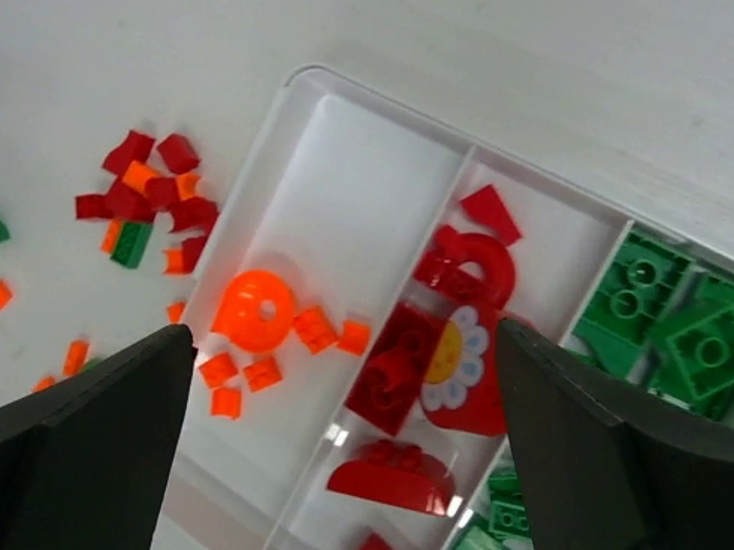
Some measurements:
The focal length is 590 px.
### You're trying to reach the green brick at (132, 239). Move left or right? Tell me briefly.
Left, as far as I can tell.

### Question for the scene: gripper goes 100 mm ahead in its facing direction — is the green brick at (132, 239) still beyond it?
yes

